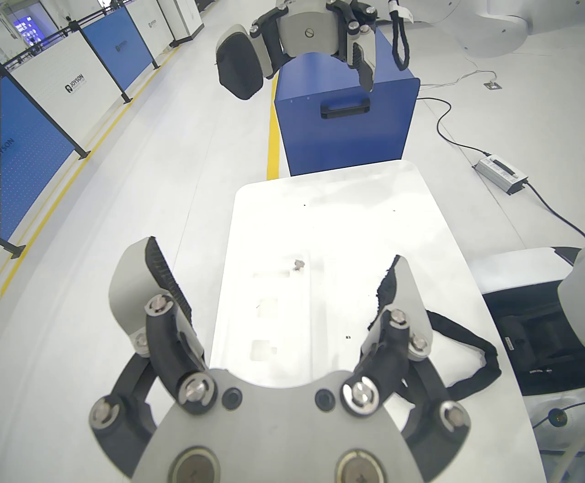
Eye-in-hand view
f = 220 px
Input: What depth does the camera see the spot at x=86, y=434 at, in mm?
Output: I'd estimate 981mm.
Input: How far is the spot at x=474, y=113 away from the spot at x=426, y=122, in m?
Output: 0.394m or so.
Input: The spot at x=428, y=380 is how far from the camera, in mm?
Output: I'd say 68mm.
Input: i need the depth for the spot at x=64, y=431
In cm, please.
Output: The spot at x=64, y=431 sits about 100.4cm away.
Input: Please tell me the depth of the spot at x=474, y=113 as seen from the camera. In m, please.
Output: About 1.629m from the camera.
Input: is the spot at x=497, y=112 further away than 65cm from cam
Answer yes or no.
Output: Yes.
